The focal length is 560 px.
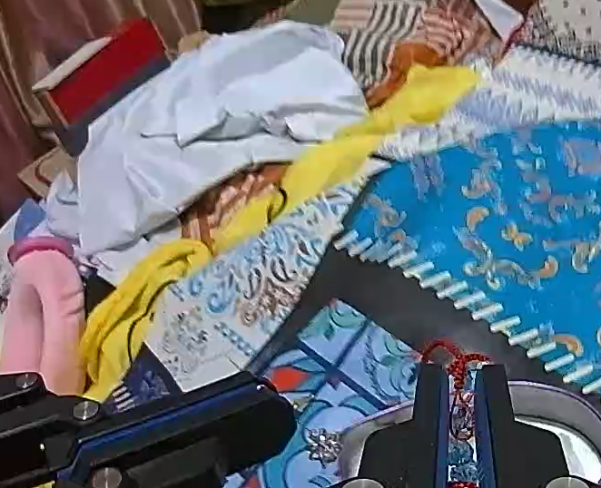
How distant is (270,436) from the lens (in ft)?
0.436

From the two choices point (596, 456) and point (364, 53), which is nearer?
point (596, 456)

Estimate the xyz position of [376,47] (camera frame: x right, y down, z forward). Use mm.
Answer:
(116, -329, 895)

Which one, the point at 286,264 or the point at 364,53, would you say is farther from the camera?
the point at 364,53

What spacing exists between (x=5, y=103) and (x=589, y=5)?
1569 mm

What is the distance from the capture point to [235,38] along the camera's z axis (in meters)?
0.915

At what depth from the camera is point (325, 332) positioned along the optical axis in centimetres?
27.0

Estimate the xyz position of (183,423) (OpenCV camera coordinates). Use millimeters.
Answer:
(-29, 41, 126)

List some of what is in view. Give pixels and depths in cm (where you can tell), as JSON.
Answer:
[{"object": "red thread bracelet", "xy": [457, 356]}, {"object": "small silver ornament", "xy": [320, 445], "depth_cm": 23.9}, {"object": "bedspread", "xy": [586, 245], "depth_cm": 25.7}, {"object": "round steel bowl", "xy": [586, 431], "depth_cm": 17.5}]

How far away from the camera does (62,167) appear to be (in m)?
1.156

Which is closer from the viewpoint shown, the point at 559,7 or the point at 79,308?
the point at 559,7

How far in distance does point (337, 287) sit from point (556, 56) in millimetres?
364

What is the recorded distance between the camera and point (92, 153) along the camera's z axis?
80.1cm

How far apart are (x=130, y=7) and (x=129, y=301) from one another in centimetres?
136.6

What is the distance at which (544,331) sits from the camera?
23.5 cm

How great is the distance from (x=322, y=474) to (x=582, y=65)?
0.441 meters

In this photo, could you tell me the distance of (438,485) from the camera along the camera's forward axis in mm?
82

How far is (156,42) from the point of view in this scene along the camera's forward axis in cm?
113.4
